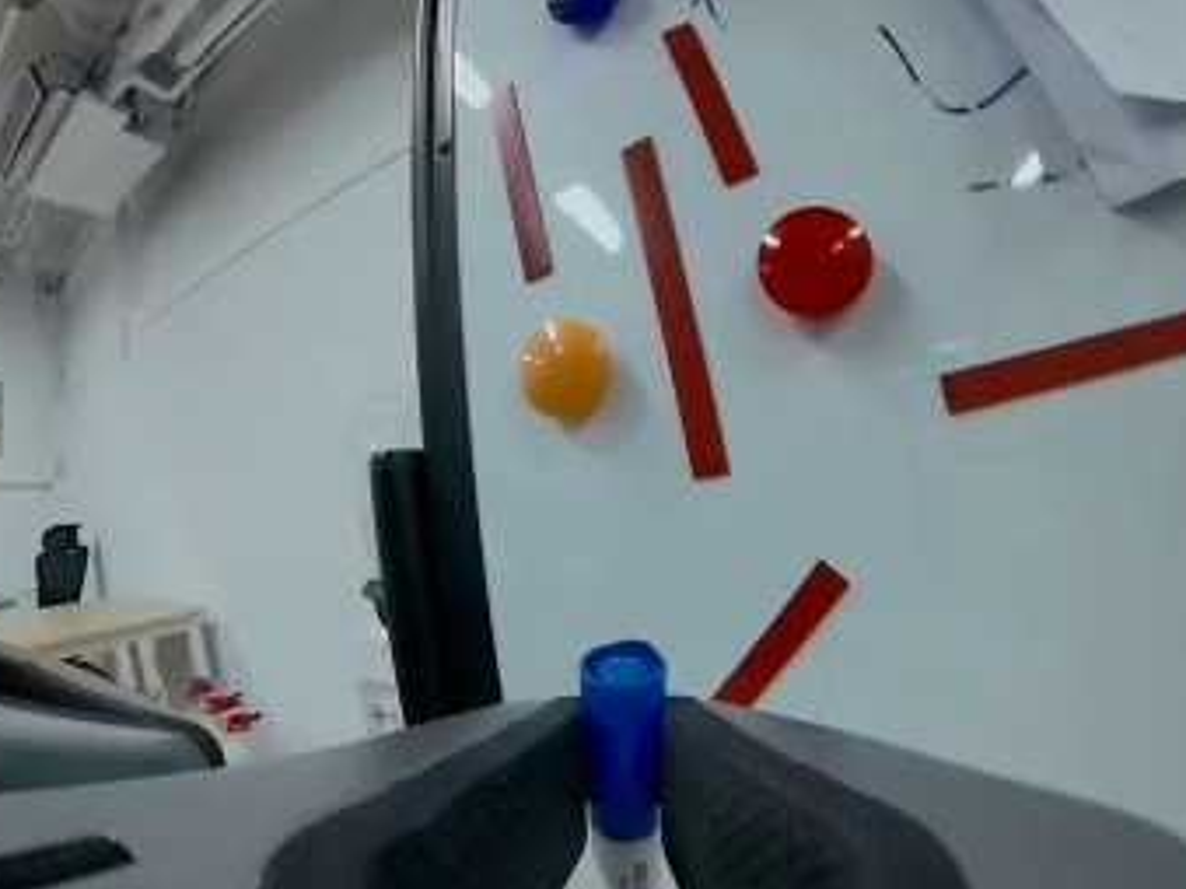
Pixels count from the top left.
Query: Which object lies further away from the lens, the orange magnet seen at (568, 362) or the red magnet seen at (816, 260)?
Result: orange magnet
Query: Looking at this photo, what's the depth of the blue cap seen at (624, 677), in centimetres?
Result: 10.1
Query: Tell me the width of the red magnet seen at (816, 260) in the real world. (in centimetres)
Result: 2.9
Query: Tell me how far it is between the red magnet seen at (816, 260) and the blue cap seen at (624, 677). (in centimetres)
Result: 10.9
